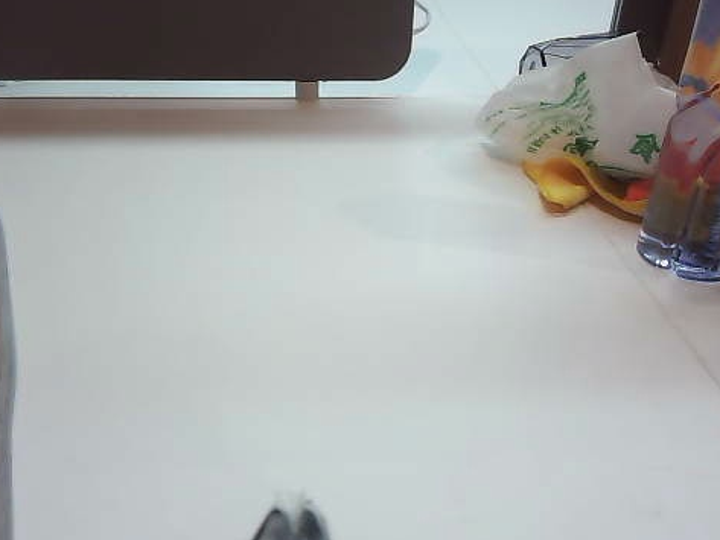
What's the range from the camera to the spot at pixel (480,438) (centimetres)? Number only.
30.7

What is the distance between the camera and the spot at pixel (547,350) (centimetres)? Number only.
35.9

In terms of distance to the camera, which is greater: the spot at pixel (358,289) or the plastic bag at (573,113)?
plastic bag at (573,113)

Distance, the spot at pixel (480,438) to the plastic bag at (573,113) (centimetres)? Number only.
28.3

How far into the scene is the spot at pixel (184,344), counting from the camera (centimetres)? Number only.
36.0

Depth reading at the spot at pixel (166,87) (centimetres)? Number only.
71.2

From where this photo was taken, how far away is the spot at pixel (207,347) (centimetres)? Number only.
35.8

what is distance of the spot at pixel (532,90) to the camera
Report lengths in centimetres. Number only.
51.8

